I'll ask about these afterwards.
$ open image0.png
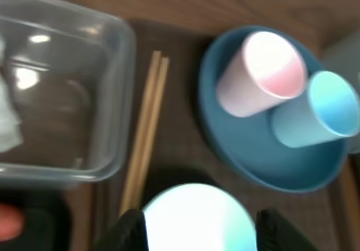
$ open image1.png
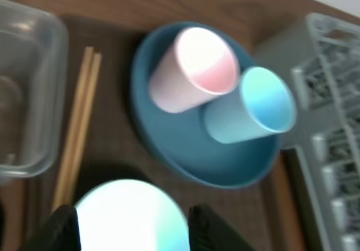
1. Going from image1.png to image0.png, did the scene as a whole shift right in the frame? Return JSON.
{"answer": "yes"}
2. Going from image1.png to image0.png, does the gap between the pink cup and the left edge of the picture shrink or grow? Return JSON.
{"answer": "grow"}
